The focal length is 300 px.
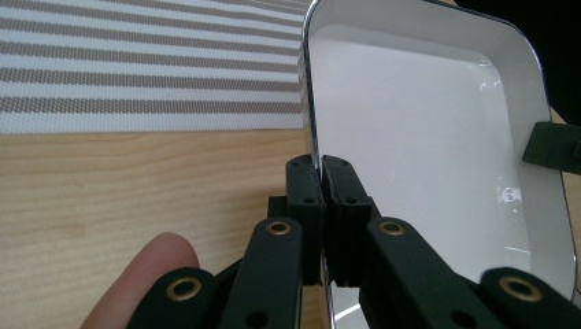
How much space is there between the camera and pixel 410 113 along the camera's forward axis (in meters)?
0.164

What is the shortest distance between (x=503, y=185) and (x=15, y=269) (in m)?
0.243

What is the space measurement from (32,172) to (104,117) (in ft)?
0.150

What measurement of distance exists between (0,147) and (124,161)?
0.179 feet

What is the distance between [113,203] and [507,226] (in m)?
0.211

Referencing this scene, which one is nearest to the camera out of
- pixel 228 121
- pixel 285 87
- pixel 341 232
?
pixel 341 232

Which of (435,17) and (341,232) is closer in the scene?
(341,232)

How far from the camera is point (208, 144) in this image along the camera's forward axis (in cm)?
18.7

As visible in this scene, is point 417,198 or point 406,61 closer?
point 417,198

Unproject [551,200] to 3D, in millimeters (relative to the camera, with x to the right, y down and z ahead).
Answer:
(140, 19, 158)

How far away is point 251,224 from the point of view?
16.8 cm

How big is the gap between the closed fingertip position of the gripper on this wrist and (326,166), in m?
0.017

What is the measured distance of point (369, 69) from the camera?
0.163 metres

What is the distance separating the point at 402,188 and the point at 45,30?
0.240 metres

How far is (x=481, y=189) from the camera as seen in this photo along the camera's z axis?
0.541ft

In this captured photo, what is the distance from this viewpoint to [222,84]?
0.218 metres

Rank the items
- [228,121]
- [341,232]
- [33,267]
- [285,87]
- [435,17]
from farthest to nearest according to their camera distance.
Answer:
[285,87], [228,121], [435,17], [33,267], [341,232]

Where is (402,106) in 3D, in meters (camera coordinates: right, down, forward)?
(0.061, -0.032, 0.163)

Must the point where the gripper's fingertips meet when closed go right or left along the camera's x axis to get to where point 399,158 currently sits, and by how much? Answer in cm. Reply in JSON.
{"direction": "right", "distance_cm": 4.6}

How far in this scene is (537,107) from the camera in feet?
0.545

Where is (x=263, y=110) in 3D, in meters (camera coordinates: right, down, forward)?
(-0.020, -0.040, 0.218)

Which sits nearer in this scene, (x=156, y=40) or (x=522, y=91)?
(x=522, y=91)

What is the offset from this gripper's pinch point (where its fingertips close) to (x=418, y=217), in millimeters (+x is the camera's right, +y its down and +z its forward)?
(53, 18, 32)

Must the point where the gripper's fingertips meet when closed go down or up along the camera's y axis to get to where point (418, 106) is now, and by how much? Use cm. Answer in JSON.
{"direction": "up", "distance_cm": 4.0}

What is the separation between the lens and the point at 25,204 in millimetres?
136

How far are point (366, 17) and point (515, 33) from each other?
0.283 feet

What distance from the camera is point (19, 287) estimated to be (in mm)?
121
